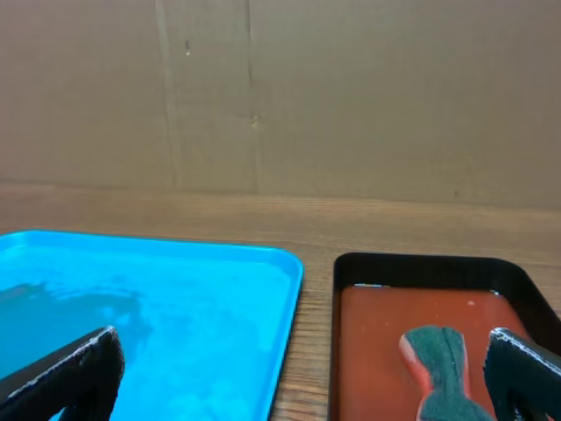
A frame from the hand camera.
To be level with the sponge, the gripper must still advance 0.16 metres.
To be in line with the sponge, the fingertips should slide 0.10 metres to the right.
